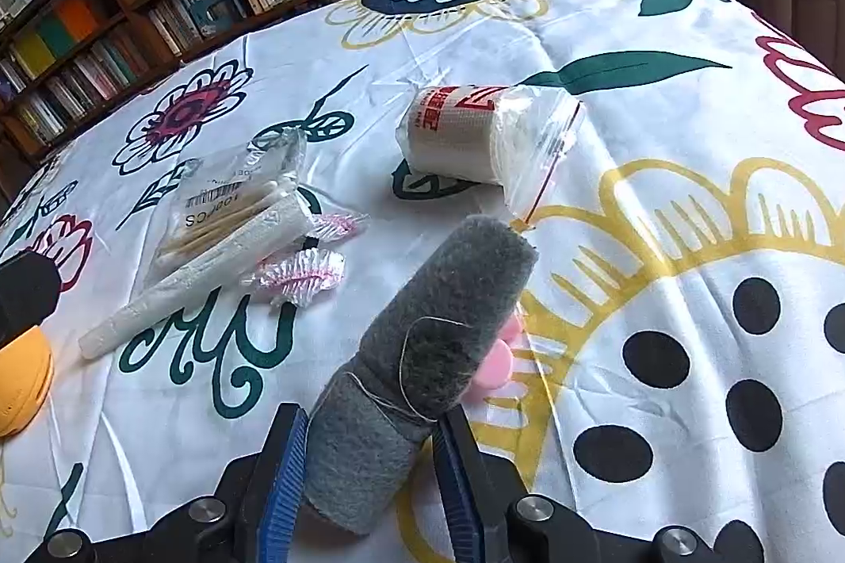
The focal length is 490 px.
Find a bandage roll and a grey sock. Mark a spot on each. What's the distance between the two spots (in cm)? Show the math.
Bandage roll: pixel (465, 128), depth ~ 16.3 cm
Grey sock: pixel (418, 366), depth ~ 10.8 cm
Gap in the image plane ~ 7.7 cm
Depth gap = 16.3 - 10.8 = 5.5 cm
Distance = sqrt(gap in the image plane**2 + depth gap**2) = sqrt(7.7**2 + 5.5**2) = 9.5 cm
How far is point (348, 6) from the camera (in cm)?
38.4
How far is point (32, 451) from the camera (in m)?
0.193
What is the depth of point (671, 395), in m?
0.111
